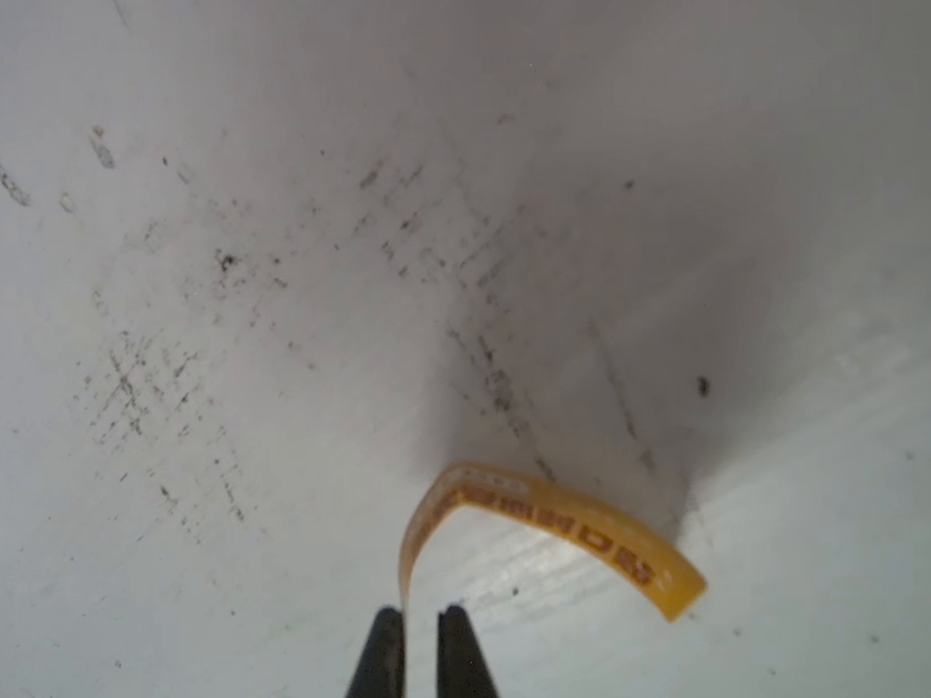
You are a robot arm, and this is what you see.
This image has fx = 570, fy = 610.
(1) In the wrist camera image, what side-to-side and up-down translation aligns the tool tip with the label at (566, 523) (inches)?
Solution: right 1.0 / up 0.4
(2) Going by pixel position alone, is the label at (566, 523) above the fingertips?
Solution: yes
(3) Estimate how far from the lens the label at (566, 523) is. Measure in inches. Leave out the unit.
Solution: 4.0
